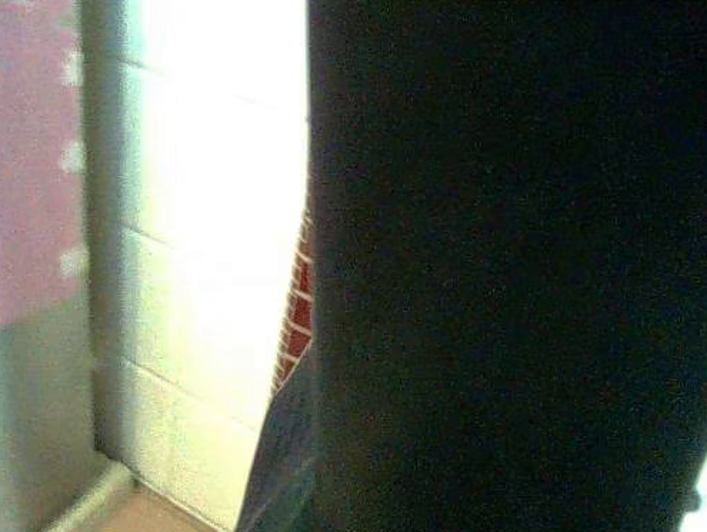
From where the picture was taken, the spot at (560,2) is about 60 mm away.
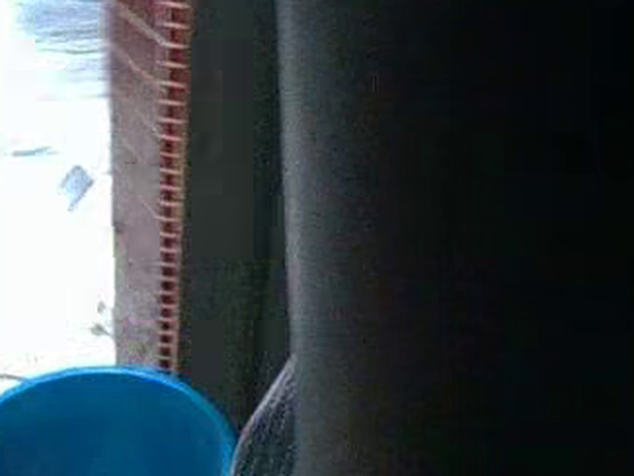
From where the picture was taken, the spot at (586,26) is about 50 mm away.
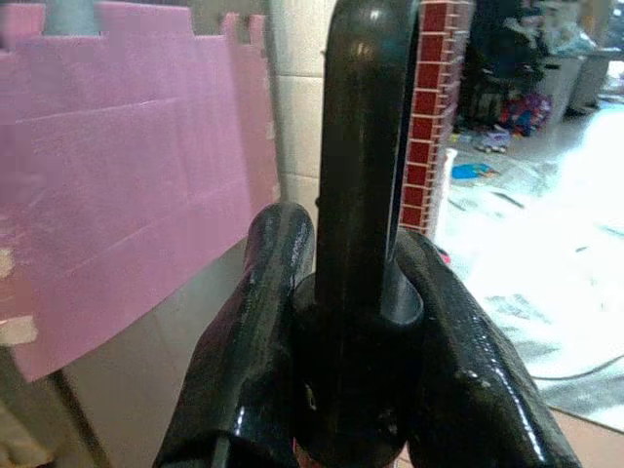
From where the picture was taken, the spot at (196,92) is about 613 mm away.
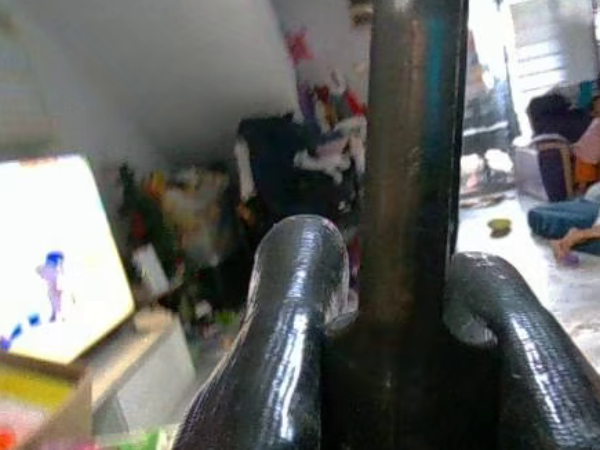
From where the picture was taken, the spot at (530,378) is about 61 mm away.
